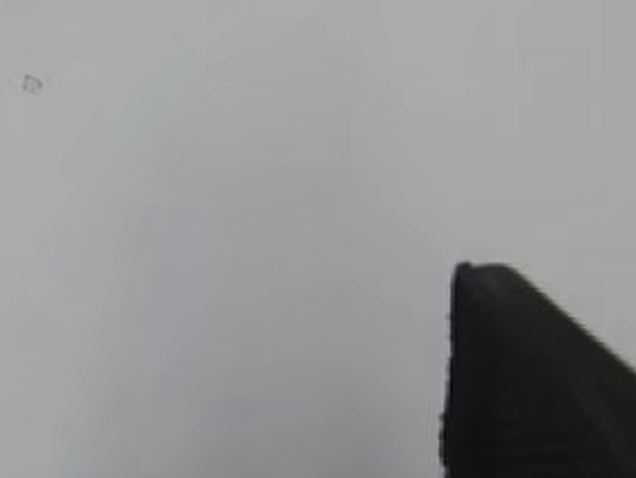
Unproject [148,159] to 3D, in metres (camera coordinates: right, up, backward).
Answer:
(-0.065, 0.030, -0.423)

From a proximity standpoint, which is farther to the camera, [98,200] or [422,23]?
[422,23]

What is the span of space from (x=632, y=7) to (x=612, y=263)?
14.2 cm

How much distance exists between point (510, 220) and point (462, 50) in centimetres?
8.6

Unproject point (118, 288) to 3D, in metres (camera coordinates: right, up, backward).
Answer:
(-0.070, -0.018, -0.392)

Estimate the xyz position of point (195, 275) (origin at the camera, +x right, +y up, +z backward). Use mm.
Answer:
(-44, -13, -401)

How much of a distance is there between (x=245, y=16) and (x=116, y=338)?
16.2 centimetres

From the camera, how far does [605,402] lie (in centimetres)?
9.4

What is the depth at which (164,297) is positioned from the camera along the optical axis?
393 millimetres

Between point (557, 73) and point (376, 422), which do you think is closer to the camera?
point (376, 422)

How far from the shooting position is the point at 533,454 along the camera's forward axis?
100 mm

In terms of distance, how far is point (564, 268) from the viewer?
0.43 m

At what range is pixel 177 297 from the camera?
394 millimetres

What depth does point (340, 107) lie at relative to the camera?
454 mm

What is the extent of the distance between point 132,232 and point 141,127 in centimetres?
4.8

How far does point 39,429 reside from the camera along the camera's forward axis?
360 mm

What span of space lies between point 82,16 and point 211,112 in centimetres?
7.2

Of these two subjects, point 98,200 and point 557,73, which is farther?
point 557,73

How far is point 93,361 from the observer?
0.38m

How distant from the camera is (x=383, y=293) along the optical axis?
1.352 ft

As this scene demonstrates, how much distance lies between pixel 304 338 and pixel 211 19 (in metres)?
0.15
